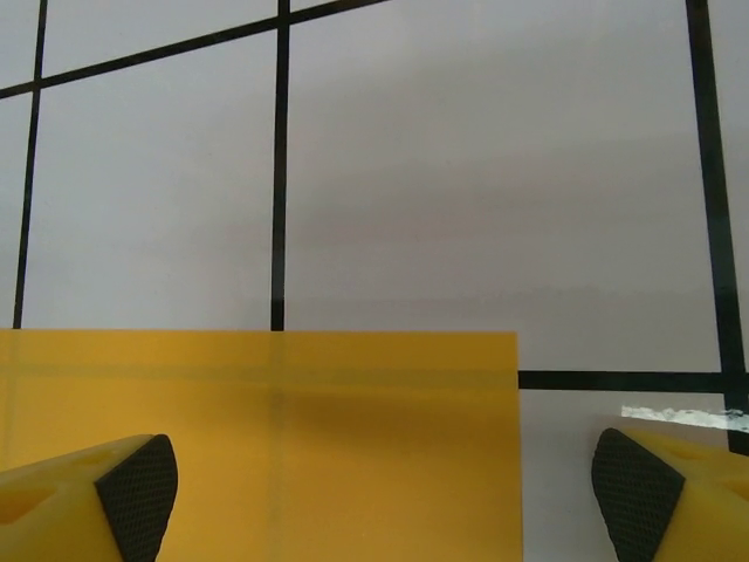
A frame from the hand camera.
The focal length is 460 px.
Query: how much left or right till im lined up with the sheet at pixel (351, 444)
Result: Left by 8 millimetres
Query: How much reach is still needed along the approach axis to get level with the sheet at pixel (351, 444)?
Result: ~15 millimetres
